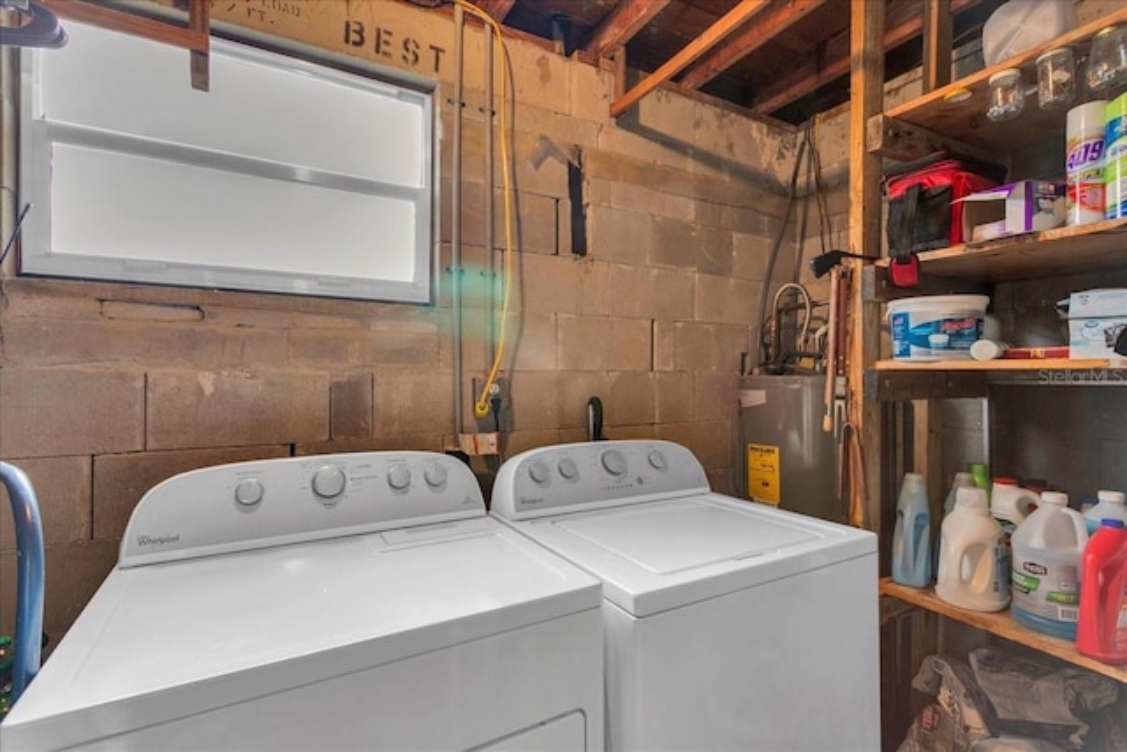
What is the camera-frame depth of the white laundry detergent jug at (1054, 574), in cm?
116.1
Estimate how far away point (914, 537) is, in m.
1.420
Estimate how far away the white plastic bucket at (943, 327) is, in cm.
129.7
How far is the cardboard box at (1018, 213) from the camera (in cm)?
115.4
